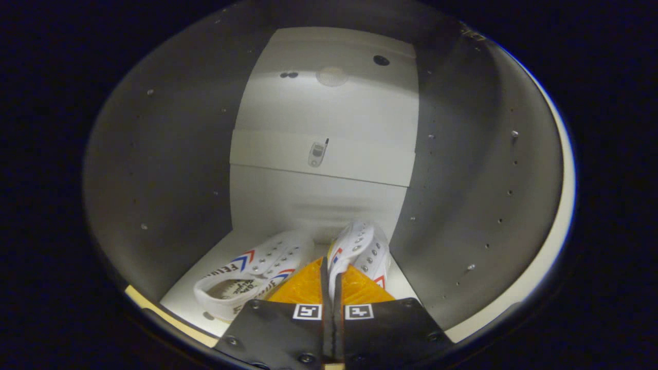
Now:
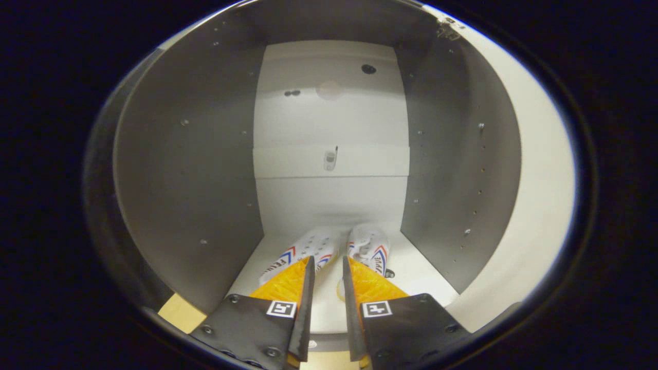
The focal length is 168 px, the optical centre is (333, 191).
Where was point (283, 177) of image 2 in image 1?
[260, 167]
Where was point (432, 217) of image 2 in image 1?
[427, 240]
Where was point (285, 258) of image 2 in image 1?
[237, 263]
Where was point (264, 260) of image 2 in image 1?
[221, 259]
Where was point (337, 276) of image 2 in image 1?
hidden
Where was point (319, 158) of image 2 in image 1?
[305, 150]
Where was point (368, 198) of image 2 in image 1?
[355, 205]
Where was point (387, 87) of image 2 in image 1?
[400, 82]
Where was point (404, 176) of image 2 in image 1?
[403, 187]
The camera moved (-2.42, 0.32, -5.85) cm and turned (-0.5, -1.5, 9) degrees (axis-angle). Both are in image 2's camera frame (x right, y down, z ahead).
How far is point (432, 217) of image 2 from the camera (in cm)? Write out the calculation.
Match in image 1: (427, 240)
Lens distortion: too large to triangulate
Depth ≈ 26.0 cm
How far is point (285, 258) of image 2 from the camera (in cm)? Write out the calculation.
Match in image 1: (237, 263)
Lens distortion: too large to triangulate
Depth ≈ 23.3 cm
